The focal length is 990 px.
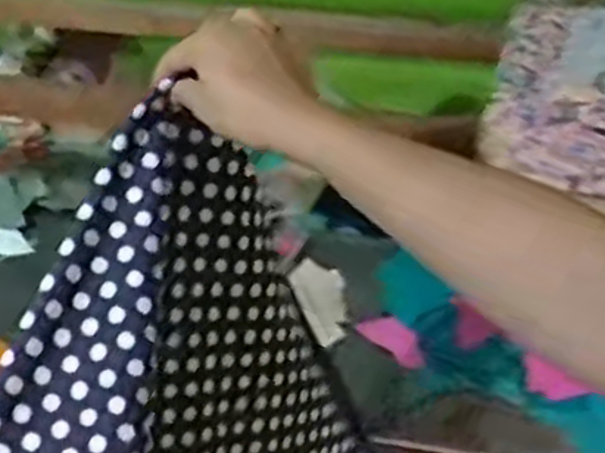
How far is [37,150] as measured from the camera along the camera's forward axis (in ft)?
4.02

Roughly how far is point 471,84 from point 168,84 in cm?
59.1

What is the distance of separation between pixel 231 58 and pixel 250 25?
33 mm

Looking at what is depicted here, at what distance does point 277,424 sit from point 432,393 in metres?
0.27

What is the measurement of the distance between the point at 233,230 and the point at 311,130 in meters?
0.18

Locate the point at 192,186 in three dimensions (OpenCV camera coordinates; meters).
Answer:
(-0.074, -0.027, 0.667)

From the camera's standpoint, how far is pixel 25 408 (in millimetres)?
564

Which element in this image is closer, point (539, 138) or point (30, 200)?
point (539, 138)

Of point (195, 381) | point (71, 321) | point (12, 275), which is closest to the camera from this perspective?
point (71, 321)

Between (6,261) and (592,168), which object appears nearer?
(592,168)

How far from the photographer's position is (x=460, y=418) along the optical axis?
995 mm

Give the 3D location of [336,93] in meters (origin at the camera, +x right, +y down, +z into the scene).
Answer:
(0.042, -0.163, 1.218)

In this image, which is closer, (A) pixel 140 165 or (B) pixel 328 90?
(A) pixel 140 165

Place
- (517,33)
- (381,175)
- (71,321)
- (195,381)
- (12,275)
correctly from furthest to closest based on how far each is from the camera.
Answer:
(12,275)
(517,33)
(195,381)
(71,321)
(381,175)

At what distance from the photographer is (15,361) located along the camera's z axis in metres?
0.57

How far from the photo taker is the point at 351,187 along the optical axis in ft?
1.72

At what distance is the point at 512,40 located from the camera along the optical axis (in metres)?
0.86

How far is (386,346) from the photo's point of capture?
96.6 cm

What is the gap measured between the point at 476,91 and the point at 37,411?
0.73 meters

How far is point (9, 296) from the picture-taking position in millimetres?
1084

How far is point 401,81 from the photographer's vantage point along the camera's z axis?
1.17 meters

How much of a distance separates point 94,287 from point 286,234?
21.60 inches

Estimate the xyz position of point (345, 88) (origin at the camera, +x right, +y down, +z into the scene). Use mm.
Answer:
(52, -166, 1202)
